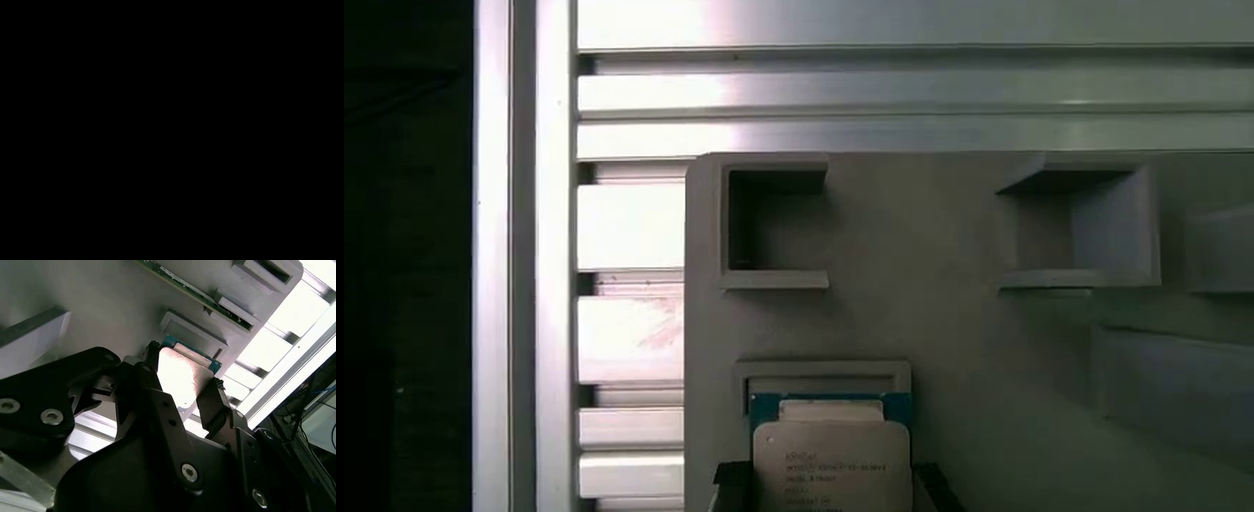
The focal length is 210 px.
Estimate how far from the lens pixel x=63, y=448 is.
6.6 cm.
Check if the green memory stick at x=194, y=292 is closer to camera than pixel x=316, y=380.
Yes.
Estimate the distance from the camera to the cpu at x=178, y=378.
15.1 cm.
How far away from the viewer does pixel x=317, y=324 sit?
17.3 cm.
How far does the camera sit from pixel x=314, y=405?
108.9 cm.
